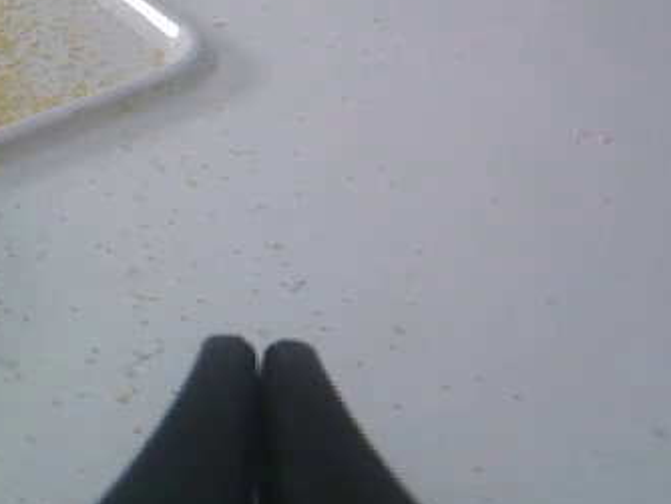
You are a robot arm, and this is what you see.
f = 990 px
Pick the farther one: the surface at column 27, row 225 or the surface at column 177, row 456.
The surface at column 27, row 225
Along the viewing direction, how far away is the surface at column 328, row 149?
About 41cm
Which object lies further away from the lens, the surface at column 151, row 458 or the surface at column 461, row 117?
The surface at column 461, row 117
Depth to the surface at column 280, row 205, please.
About 38cm
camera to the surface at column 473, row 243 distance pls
About 38cm
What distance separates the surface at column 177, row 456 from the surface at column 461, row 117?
About 37cm
